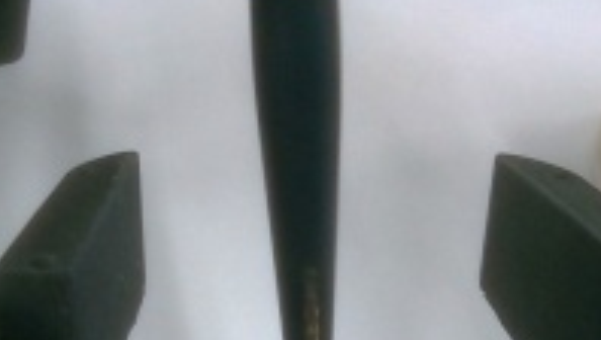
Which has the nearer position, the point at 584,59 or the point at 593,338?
the point at 593,338

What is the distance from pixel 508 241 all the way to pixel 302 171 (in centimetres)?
3.5

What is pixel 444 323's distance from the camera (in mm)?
234

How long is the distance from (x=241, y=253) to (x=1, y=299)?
0.605 ft

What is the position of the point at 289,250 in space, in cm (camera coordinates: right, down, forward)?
(-0.2, 1.5, 12.0)

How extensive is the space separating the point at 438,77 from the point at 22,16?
0.640 ft

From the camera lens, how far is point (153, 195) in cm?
26.8

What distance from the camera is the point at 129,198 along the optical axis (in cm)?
9.4

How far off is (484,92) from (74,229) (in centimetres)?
27.2

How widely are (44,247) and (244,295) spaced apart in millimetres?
170

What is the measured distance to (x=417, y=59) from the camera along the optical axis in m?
0.336

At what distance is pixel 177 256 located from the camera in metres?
0.248

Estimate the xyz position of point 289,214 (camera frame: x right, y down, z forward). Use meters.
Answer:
(-0.002, 0.008, 0.117)

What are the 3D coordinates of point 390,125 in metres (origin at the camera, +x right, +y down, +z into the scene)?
(0.040, -0.020, 0.302)

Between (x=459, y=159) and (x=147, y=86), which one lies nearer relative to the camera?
(x=459, y=159)

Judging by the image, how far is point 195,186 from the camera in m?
0.272

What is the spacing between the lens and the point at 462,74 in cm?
32.8

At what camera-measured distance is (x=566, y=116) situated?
31.0 centimetres

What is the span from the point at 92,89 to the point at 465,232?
0.599ft

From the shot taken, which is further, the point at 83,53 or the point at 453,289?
the point at 83,53

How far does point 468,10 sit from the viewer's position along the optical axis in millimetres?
367

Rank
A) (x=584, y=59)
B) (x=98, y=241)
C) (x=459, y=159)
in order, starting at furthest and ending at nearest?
(x=584, y=59), (x=459, y=159), (x=98, y=241)

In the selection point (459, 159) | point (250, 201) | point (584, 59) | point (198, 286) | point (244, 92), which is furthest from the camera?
point (584, 59)
